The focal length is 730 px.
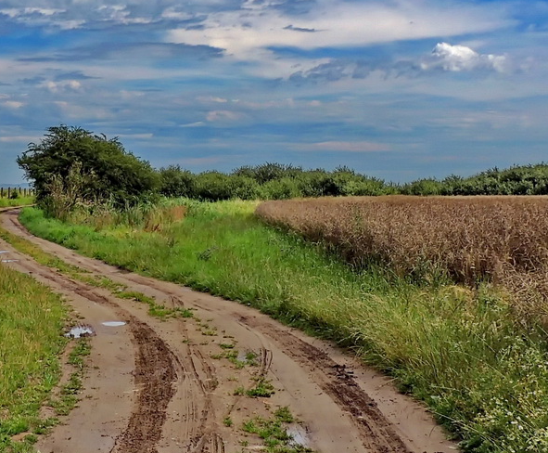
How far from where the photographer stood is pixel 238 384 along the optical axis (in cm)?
897

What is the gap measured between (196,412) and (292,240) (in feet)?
44.6

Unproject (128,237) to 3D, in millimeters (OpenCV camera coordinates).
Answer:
(-4930, 362, 24454)

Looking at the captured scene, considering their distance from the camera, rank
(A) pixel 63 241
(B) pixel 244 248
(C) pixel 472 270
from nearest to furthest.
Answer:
(C) pixel 472 270
(B) pixel 244 248
(A) pixel 63 241

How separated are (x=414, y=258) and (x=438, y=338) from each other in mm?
4381

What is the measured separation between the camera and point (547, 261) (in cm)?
1119

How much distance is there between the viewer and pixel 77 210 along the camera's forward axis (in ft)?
105

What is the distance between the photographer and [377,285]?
527 inches

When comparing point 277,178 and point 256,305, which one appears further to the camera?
point 277,178

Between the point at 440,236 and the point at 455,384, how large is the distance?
19.3 ft

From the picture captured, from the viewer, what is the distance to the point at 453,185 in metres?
39.9

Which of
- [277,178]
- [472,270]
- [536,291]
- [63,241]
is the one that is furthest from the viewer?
[277,178]

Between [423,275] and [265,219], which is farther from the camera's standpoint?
[265,219]

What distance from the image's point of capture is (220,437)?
7117mm

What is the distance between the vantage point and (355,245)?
1619cm

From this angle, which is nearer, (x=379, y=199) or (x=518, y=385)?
(x=518, y=385)

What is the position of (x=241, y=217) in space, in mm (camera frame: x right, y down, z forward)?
(-1351, -359, 29765)

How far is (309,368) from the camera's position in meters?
9.79

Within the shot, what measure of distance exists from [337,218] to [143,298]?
21.4ft

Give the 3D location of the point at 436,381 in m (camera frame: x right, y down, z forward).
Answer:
(1.83, 1.76, 8.56)

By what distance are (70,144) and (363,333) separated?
93.3 feet

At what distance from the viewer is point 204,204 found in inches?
1504

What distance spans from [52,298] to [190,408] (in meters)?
7.25
